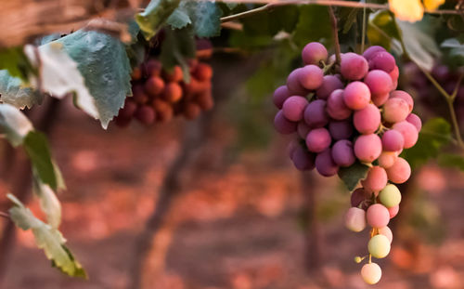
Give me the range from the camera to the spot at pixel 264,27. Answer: 871 mm.
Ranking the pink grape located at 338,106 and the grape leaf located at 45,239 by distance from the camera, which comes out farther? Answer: The grape leaf.
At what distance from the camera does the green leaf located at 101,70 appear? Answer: 709 mm.
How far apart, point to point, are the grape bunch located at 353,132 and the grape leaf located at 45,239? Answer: 289 mm.
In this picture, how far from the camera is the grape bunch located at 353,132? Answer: 648 mm.
